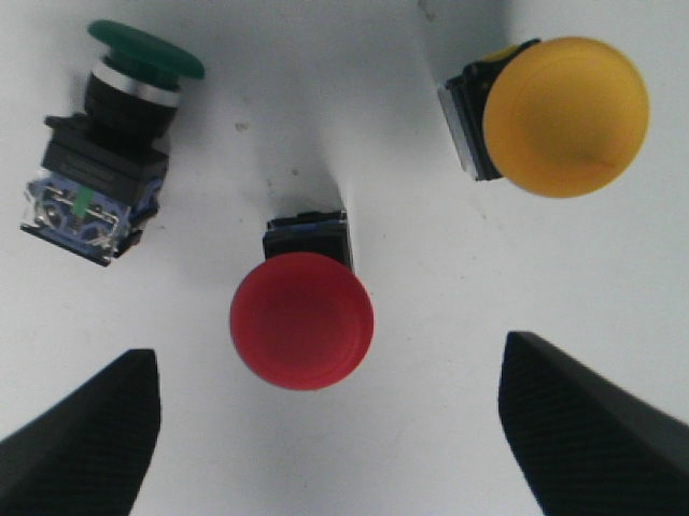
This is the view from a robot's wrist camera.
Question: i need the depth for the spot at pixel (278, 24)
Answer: 19.4 cm.

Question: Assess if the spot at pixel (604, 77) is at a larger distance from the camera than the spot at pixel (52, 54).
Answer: No.

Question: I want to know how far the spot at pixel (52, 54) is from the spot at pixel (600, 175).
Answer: 19.2 cm.

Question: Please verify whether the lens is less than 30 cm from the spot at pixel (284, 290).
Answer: Yes.

